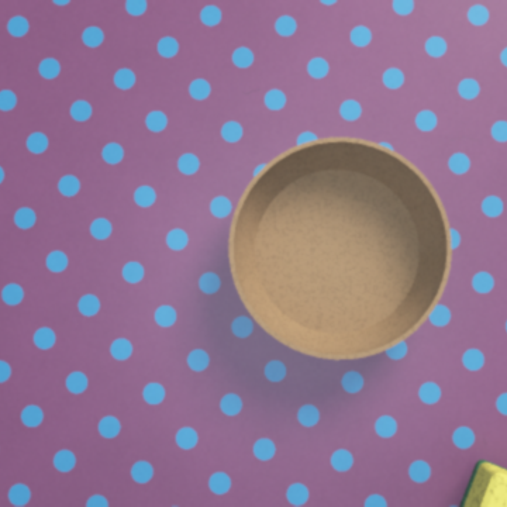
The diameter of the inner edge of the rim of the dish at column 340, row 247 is 9.0 cm.
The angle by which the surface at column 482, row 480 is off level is 90 deg.
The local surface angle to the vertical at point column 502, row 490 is 89 deg.
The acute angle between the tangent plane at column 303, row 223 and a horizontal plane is 0 deg.
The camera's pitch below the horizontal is 85 deg.
